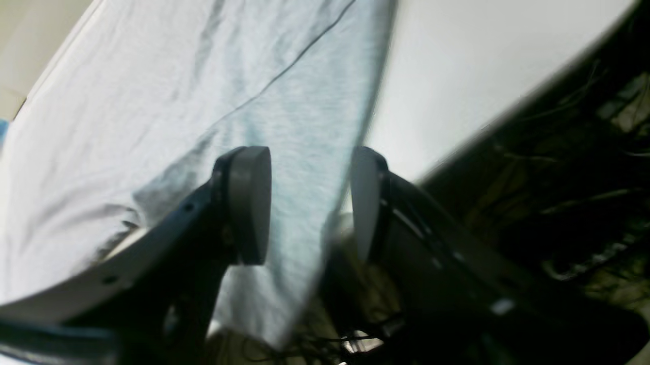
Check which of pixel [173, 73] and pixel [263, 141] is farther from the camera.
Pixel [173, 73]
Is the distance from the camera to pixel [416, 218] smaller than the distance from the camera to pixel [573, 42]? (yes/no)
Yes
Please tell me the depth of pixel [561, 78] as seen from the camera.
13.3 centimeters
